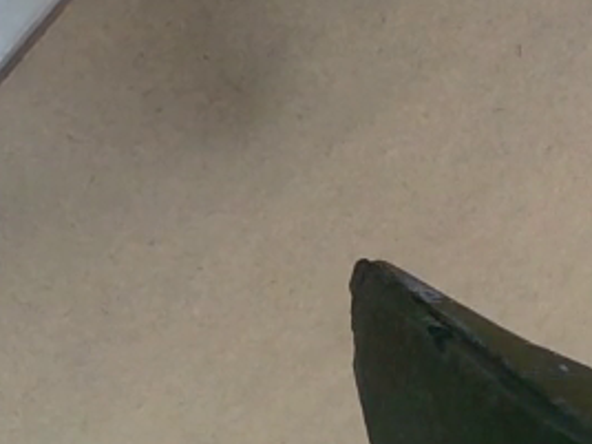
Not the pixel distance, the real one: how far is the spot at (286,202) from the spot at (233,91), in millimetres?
The straight-line distance between the spot at (286,202) and the spot at (233,91) is 30 mm.
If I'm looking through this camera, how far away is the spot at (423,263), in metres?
The camera is separated from the spot at (423,263) by 0.214 m.
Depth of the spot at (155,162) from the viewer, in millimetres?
The depth of the spot at (155,162) is 157 mm.
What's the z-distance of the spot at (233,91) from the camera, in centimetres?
The depth of the spot at (233,91) is 15.6 cm.
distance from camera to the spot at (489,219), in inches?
The spot at (489,219) is at a depth of 8.5 in.
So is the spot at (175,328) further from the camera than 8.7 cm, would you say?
Yes.
